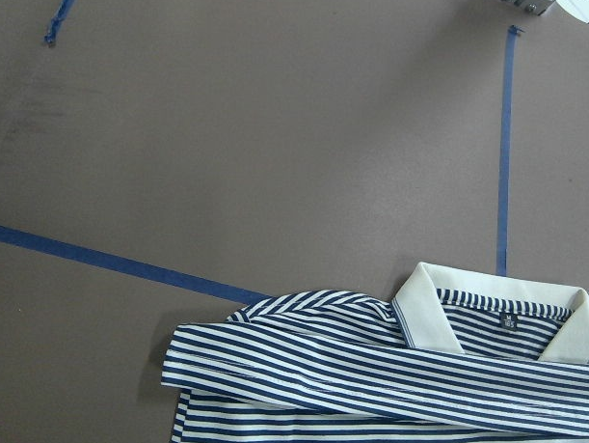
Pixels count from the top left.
| nearer the camera, the surface at (37,411) or the surface at (377,226) | The surface at (37,411) |
| Distance (the surface at (459,91), the surface at (377,226)) | 172 mm |
| measured depth of the surface at (179,337) | 287 mm |
| depth to the surface at (86,158) | 320 mm |
| depth to the surface at (459,91) | 427 mm |
| viewer distance to the surface at (504,258) | 380 mm |
